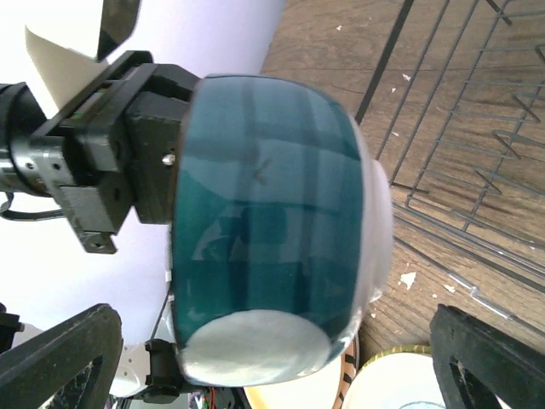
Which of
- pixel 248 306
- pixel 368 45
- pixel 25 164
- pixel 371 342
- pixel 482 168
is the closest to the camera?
pixel 248 306

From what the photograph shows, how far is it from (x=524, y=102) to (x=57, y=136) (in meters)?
0.350

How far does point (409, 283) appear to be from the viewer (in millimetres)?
338

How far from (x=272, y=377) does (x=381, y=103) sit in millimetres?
394

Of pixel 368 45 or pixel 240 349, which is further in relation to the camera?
pixel 368 45

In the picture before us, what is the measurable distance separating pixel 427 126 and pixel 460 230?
0.396 feet

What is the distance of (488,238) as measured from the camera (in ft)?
0.945

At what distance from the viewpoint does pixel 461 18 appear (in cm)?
35.3

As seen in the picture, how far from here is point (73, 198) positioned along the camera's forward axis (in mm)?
133

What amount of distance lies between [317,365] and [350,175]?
0.056 m

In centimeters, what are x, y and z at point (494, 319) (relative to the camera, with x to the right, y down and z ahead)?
(18.5, 9.5, 27.2)

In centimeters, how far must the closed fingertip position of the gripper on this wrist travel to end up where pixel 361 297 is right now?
2.6

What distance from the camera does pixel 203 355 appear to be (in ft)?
0.288

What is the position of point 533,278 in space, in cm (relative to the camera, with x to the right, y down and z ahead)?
(20.5, 5.8, 25.7)

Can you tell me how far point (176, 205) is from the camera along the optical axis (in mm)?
86

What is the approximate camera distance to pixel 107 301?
2.614 ft

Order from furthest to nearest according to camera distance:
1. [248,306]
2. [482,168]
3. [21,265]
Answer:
1. [21,265]
2. [482,168]
3. [248,306]

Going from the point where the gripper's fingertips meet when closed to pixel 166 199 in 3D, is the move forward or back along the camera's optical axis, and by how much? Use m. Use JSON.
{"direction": "forward", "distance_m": 0.069}

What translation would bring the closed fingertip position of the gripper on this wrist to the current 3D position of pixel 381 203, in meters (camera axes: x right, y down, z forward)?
(0.032, -0.035, 0.007)

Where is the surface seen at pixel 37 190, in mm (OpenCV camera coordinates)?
(-117, -7, 164)

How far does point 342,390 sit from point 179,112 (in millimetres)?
352

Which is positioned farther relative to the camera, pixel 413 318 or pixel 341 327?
pixel 413 318

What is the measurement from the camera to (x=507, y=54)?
0.307m

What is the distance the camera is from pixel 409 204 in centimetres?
35.7

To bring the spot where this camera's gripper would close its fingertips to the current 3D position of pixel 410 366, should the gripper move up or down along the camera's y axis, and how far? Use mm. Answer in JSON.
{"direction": "down", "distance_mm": 103}
